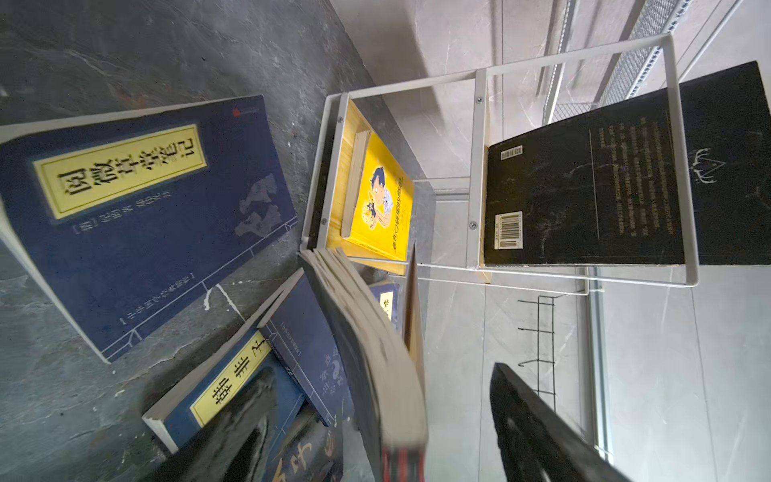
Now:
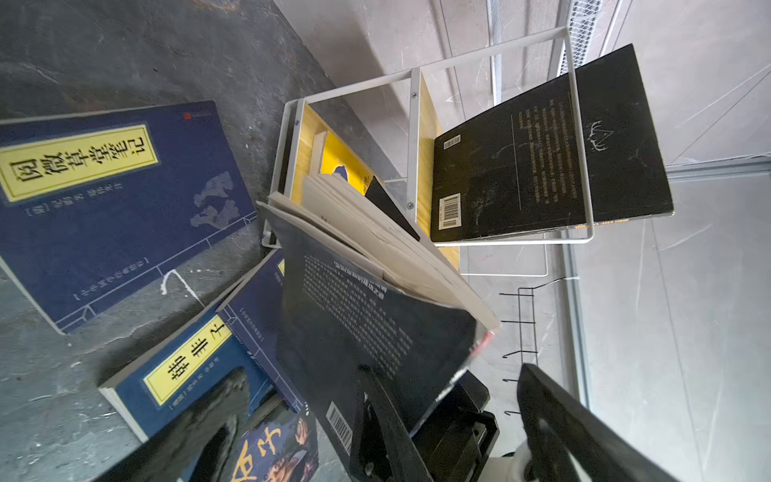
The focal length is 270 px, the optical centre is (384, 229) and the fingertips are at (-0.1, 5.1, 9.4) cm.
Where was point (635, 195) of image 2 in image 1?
[752, 240]
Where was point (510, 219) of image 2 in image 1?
[586, 248]
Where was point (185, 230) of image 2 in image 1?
[229, 240]
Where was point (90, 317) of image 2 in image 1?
[136, 342]
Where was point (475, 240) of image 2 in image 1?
[536, 265]
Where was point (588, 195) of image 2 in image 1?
[691, 233]
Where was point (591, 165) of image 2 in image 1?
[695, 199]
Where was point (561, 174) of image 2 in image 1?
[653, 204]
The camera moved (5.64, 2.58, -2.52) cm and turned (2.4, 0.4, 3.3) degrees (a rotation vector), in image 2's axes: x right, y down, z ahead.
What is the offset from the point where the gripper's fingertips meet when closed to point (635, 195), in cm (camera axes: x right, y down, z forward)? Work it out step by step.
Match in image 1: (752, 240)
Lens distortion: small
Without the rotation = (752, 240) rotated by (-2.4, -0.4, -3.3) degrees = (747, 230)
Shift in x = 747 - 635 = 112 px
Pixels from centre = 747 - 384 = 363 px
Depth = (focal length * move right - pixels from centre * move ahead) / shift = (270 * 5.64 - 363 * (-2.52)) / 112 = (1522.8 - (-914.76)) / 112 = 2437.56 / 112 = 21.8 cm
Right of the camera ≈ 20.2 cm
Down from the camera ≈ -2.5 cm
From the fingertips = (right, down, depth) - fingertips = (20.2, -2.5, 21.8) - (-0.1, 5.1, 9.4) = (20.3, -7.6, 12.4) cm
Would the fingertips close on that exact spot? no
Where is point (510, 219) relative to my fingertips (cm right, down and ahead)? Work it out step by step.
Match in image 1: (586, 248)
Lens distortion: small
Without the rotation = (586, 248) rotated by (-2.4, -0.4, -3.3) degrees = (585, 248)
Shift in x = 585 - 510 = 75 px
Pixels from centre = 585 - 384 = 201 px
Depth = (focal length * move right - pixels from centre * move ahead) / shift = (270 * 5.64 - 201 * (-2.52)) / 75 = (1522.8 - (-506.52)) / 75 = 2029.32 / 75 = 27.1 cm
Right of the camera = (x - centre x) * depth / focal length = (510 - 384) * 27.1 / 270 = 12.6 cm
Down from the camera = (y - centre y) * depth / focal length = (219 - 229) * 27.1 / 270 = -1.0 cm
From the fingertips = (right, down, depth) - fingertips = (12.6, -1.0, 27.1) - (-0.1, 5.1, 9.4) = (12.7, -6.1, 17.7) cm
Would the fingertips close on that exact spot? no
